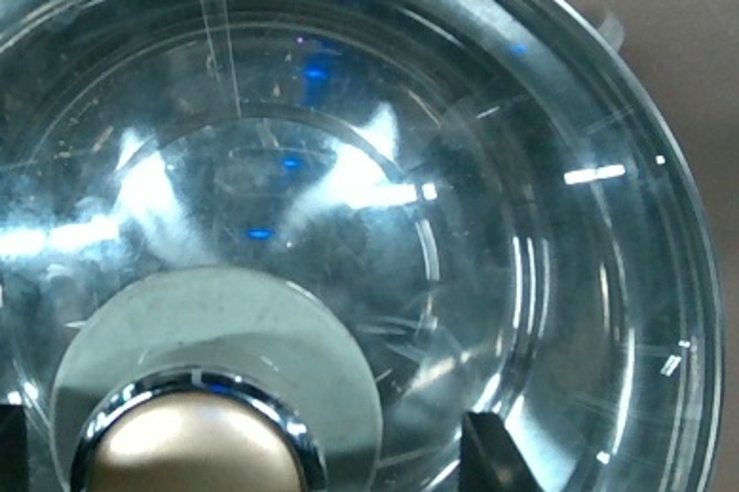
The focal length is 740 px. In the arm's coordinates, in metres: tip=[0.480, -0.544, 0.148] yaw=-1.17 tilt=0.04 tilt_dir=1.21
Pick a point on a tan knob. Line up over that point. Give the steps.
Tan knob: at (192, 481)
Spot straight below the gripper: (244, 449)
Offset right in the picture ≈ -0.005 m
Offset up in the picture ≈ 0.012 m (measured parallel to the ground, though from here the point appears below the landing spot)
Picture right, in the arm's axes = (cos(yaw), sin(yaw)) = (cos(-1.17), sin(-1.17)) = (0.390, -0.921)
Picture up, in the arm's axes = (-sin(yaw), cos(yaw)) = (0.921, 0.390)
Move = offset right × picture right + offset up × picture up = -0.005 × (0.390, -0.921) + 0.012 × (0.921, 0.390) = (0.009, 0.009) m
New position = tip + move = (0.480, -0.544) + (0.009, 0.009) = (0.489, -0.535) m
Length of the move = √(0.009² + 0.009²) = 0.013 m
Lined up to begin with (within 0.02 m)? 0.013 < 0.02, so yes
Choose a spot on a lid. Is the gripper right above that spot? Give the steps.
Lid: at (249, 183)
Spot straight below the gripper: (244, 449)
Offset right in the picture ≈ -0.001 m
Offset up in the picture ≈ 0.057 m
Picture right, in the arm's axes = (cos(yaw), sin(yaw)) = (cos(-1.17), sin(-1.17)) = (0.390, -0.921)
Picture up, in the arm's axes = (-sin(yaw), cos(yaw)) = (0.921, 0.390)
Move = offset right × picture right + offset up × picture up = -0.001 × (0.390, -0.921) + 0.057 × (0.921, 0.390) = (0.052, 0.023) m
New position = tip + move = (0.480, -0.544) + (0.052, 0.023) = (0.532, -0.521) m
Length of the move = √(0.052² + 0.023²) = 0.057 m
Lined up (within 0.02 m)? 0.057 ≥ 0.02, so no
